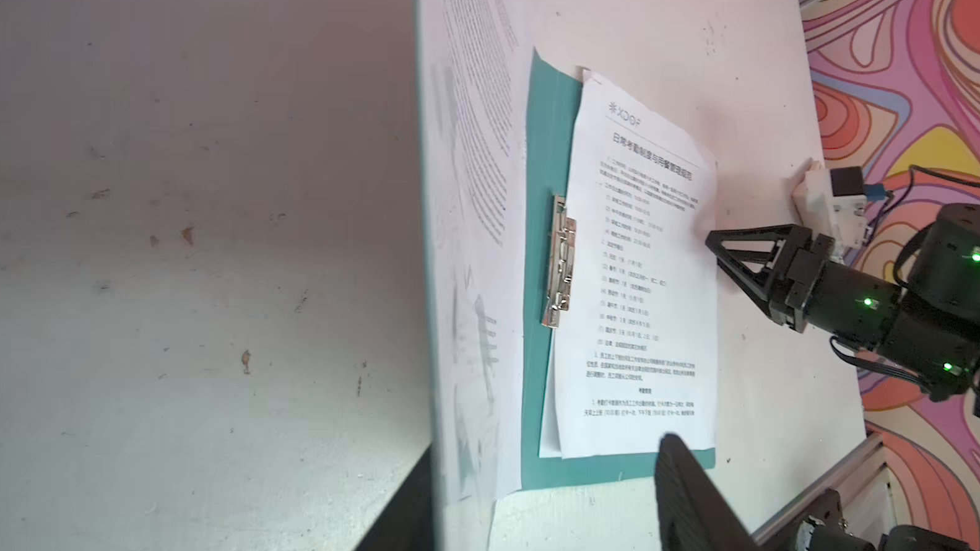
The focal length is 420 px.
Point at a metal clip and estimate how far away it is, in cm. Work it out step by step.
Location: (560, 272)
Edges: (554, 327), (565, 209)
Size in pixels = √((565 - 554)² + (327 - 209)²) = 119 px
Actual size ≈ 8.8 cm
Distance = focal length · actual size / size in pixels = 420 · 8.8 / 119 = 31.1 cm
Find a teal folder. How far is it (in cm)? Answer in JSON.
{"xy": [552, 109], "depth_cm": 34.7}
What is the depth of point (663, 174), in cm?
42.5
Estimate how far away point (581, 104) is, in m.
0.369
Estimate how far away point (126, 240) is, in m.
0.186
